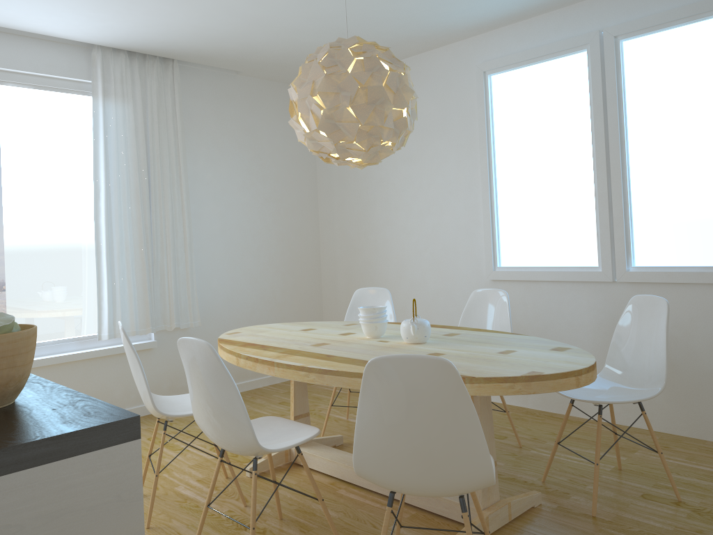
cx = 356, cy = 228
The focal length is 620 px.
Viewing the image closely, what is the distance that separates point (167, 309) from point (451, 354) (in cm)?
273

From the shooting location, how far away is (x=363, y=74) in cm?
276

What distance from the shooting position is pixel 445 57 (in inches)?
188

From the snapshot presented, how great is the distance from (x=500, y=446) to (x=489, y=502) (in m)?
1.02

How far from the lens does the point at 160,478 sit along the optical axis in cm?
331

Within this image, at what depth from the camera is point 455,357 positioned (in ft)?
8.42

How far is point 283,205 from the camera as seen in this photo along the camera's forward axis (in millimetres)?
5589

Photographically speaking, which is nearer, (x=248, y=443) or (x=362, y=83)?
(x=248, y=443)

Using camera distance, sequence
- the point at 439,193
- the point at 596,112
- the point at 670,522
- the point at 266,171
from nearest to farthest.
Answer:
the point at 670,522, the point at 596,112, the point at 439,193, the point at 266,171

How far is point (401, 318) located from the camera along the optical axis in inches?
203

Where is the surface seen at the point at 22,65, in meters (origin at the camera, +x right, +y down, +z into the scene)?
(-2.23, -1.09, 4.12)

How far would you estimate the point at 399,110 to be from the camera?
9.35ft

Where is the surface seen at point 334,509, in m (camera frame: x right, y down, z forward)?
(-0.10, 1.29, 2.83)

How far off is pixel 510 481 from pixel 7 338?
2619 millimetres

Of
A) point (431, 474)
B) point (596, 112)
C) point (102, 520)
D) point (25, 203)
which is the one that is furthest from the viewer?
point (25, 203)

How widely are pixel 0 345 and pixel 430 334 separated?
91.9 inches

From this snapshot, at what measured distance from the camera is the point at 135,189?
453 centimetres

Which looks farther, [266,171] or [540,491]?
[266,171]

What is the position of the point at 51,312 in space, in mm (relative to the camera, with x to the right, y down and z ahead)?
(-2108, 580, 4265)

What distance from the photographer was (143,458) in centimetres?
364

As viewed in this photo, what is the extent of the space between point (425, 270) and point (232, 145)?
1.94 m

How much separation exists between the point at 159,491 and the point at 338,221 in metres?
3.03

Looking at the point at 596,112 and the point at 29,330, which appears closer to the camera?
the point at 29,330
